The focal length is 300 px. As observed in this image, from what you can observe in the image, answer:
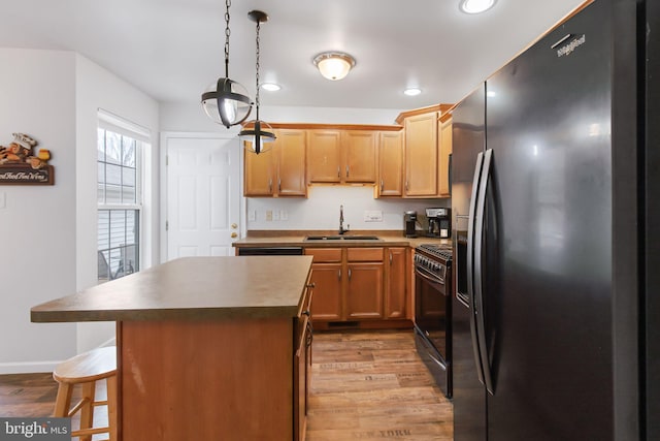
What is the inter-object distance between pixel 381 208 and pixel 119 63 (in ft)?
9.57

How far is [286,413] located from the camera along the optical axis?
1036 millimetres

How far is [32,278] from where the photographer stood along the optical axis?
7.66ft

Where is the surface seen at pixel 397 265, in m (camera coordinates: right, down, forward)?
(0.69, 0.47, 3.11)

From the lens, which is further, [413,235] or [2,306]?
[413,235]

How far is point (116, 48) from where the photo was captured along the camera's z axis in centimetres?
230

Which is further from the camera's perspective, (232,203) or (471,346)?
(232,203)

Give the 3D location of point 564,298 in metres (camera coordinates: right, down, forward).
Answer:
(0.63, 0.21, 0.81)

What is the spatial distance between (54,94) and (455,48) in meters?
3.08

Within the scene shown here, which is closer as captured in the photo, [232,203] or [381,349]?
[381,349]

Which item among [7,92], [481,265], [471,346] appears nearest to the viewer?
[481,265]

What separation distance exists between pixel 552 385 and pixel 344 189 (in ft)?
9.80

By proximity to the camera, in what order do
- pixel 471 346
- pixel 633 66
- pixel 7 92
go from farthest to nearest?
1. pixel 7 92
2. pixel 471 346
3. pixel 633 66

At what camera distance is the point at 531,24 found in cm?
194

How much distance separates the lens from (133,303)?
996 mm

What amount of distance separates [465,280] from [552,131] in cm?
85

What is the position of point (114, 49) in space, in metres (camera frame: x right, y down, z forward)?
(-1.64, -1.31, 2.32)

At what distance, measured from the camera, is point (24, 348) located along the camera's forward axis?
2.32 metres

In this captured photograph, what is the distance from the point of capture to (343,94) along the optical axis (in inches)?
125

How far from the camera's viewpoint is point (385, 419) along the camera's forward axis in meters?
1.80

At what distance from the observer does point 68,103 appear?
2338 millimetres

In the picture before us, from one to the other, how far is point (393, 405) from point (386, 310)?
1.21 meters

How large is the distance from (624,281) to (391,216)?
10.1ft
